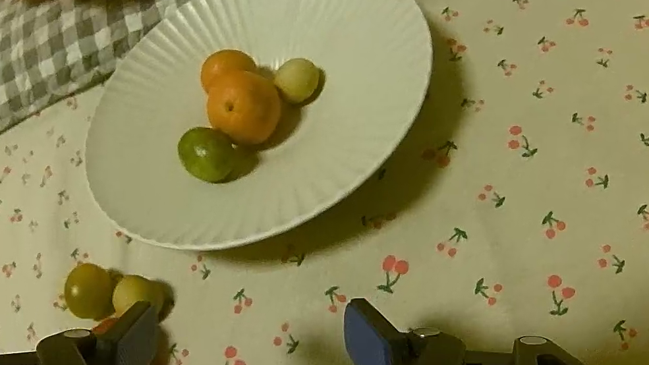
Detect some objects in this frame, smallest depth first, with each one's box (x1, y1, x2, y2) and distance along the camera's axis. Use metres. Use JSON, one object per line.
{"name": "yellow-green fruit", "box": [112, 275, 164, 315], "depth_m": 0.250}
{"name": "green lime", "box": [177, 127, 237, 182], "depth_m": 0.257}
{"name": "orange fruit", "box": [207, 70, 281, 145], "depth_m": 0.260}
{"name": "yellow-green fruit", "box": [64, 263, 113, 321], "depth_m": 0.263}
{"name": "yellow-green fruit", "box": [273, 58, 320, 105], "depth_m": 0.276}
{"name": "orange fruit", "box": [200, 49, 257, 92], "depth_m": 0.289}

